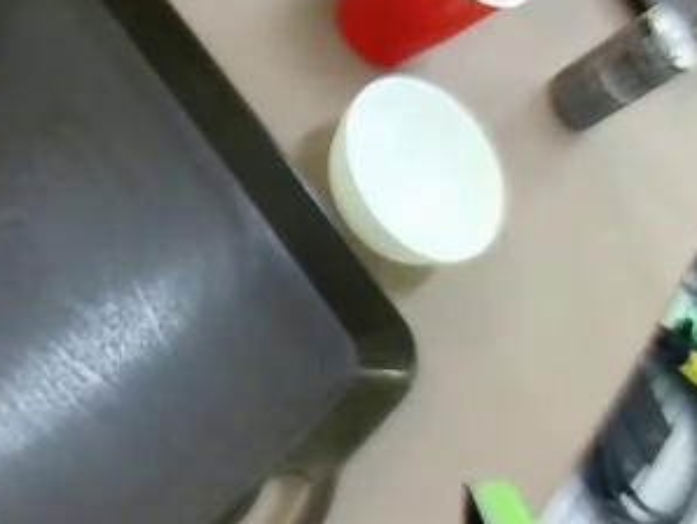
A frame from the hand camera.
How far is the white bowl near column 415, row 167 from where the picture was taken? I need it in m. 0.482
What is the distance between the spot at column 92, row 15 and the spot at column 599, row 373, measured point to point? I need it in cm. 41.7
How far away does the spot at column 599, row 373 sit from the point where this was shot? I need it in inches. 23.3
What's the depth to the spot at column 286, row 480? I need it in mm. 424
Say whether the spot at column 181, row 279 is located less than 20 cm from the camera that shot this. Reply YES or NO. NO
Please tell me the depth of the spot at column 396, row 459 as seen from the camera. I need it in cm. 48.2
